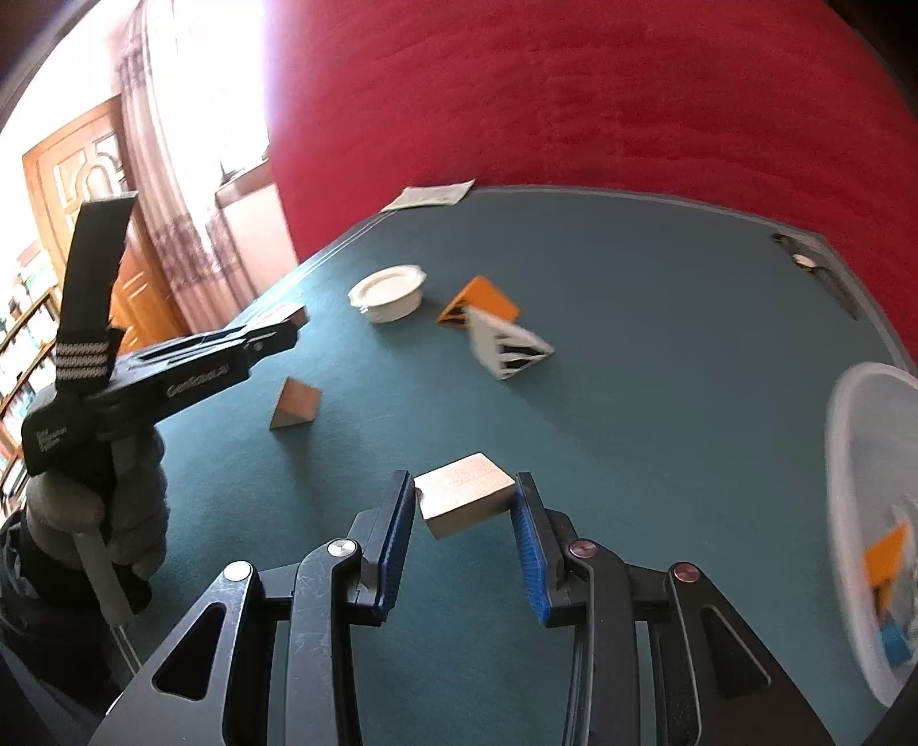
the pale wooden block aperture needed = 3 centimetres
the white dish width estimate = 6 centimetres
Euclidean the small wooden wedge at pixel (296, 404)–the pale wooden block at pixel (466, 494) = 16 centimetres
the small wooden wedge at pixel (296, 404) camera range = 22 centimetres
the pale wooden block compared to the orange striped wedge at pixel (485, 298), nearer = the pale wooden block
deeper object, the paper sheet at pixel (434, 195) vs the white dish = the paper sheet
